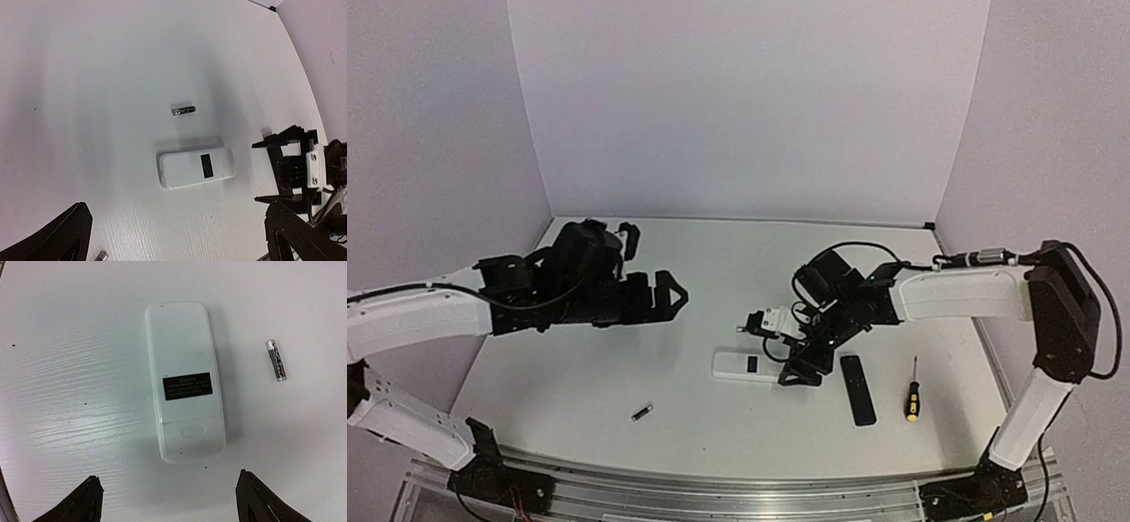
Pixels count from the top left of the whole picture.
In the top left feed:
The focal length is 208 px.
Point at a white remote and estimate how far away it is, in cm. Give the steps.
Position in the image: (197, 167)
Edge pixels: (193, 150), (198, 184)
Apparent size = √((198 − 193)² + (184 − 150)²) = 34 px
Actual size ≈ 5.3 cm
Distance from the camera = focal length × actual size ÷ apparent size = 208 × 5.3 ÷ 34 = 32.4 cm
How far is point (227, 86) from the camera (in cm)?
42.2
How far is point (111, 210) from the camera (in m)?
0.251
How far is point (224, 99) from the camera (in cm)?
40.6
